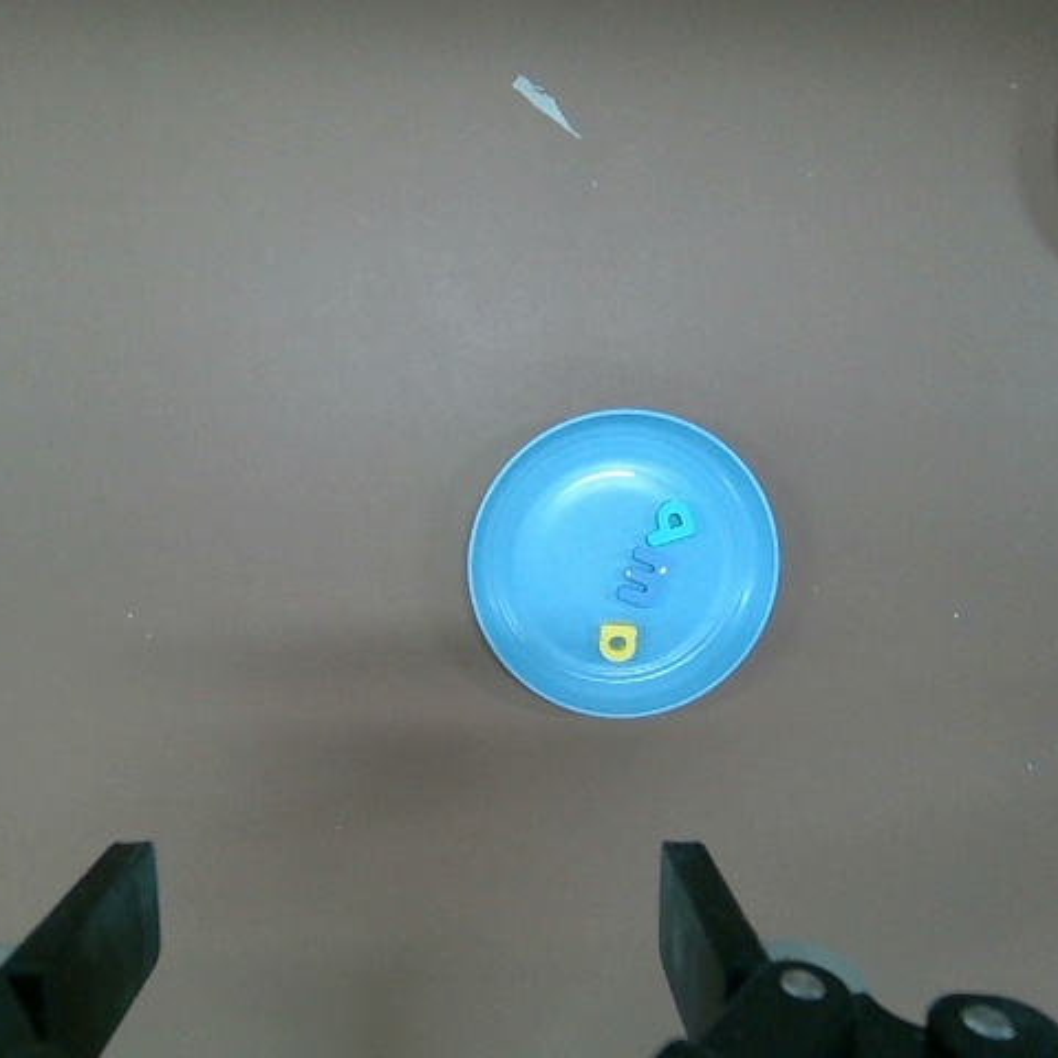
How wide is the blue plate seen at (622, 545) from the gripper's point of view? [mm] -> ~194 mm.
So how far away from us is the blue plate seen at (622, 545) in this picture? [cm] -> ~55.6 cm.
